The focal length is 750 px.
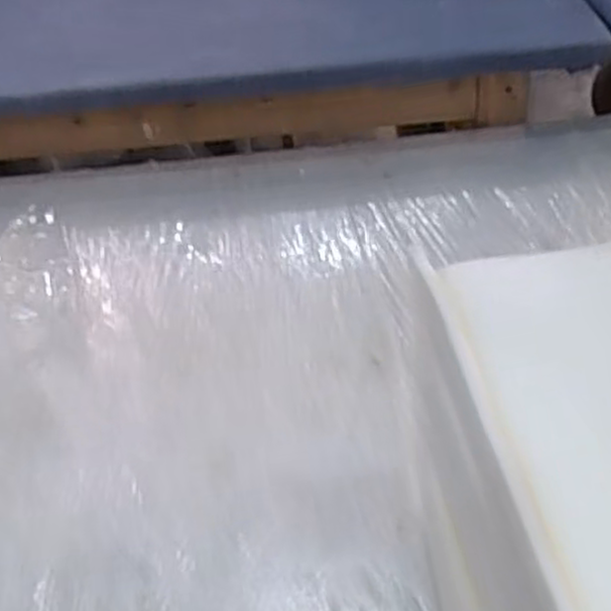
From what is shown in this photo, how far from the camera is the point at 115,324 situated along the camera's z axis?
3.255ft

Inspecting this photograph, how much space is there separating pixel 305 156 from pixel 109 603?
2.759 feet

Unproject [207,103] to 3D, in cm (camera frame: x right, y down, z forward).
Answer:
(-16.2, -33.5, 131.3)

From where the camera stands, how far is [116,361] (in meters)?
0.946

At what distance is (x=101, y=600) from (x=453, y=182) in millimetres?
781

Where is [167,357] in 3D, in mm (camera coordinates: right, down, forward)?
(-173, 67, 954)

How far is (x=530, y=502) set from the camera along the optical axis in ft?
1.168

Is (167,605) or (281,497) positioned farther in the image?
(281,497)

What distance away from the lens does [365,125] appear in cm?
133.6

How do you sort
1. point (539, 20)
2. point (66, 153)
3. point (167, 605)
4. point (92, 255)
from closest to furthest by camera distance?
point (167, 605) < point (92, 255) < point (539, 20) < point (66, 153)

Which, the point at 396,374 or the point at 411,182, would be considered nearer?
the point at 396,374

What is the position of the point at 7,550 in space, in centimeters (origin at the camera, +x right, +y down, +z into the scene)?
(-28.9, 23.9, 72.7)

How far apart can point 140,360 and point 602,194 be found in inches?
27.78

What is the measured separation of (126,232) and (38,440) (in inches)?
17.13

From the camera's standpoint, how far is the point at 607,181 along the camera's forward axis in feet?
3.685

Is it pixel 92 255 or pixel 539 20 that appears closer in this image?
pixel 92 255

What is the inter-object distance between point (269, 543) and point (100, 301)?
1.504 feet

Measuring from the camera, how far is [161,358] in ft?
3.123

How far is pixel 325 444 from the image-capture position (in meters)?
0.795

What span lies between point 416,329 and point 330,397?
12.5cm

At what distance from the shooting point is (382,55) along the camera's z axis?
1261 mm

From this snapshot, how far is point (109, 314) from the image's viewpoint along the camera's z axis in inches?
39.50

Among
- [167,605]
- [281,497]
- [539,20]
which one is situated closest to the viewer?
[167,605]
